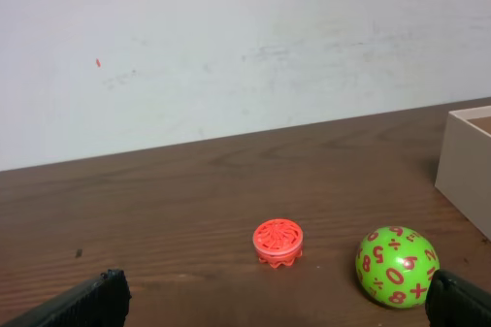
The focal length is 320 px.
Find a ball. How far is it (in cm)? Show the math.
Position in the image: (398, 263)
Endpoints: (379, 301), (411, 230)
Size in pixels = sqrt((411 - 379)**2 + (301 - 230)**2) = 78 px
True size ~ 6.2 cm
Depth = focal length * true size / size in pixels = 320 * 6.2 / 78 = 25.4 cm
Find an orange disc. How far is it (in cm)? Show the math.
Position in the image: (277, 237)
Endpoints: (255, 246), (302, 239)
Size in pixels = sqrt((302 - 255)**2 + (246 - 239)**2) = 48 px
True size ~ 4.8 cm
Depth = focal length * true size / size in pixels = 320 * 4.8 / 48 = 32.0 cm
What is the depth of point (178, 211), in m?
0.421
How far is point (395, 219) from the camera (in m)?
0.361
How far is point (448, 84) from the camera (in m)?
0.609
